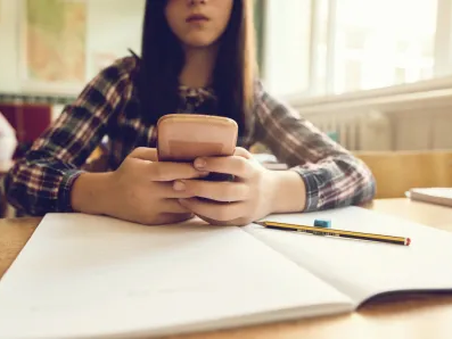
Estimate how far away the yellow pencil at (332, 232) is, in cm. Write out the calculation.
Opposite edges: (253, 223), (410, 241)
Physical span across the view ≈ 16.5 cm
Span in pixels = √((410 − 253)² + (241 − 223)²) = 158 px
Focal length ≈ 430 px
Distance = focal length × physical span / span in pixels = 430 × 16.5 / 158 = 44.9 cm
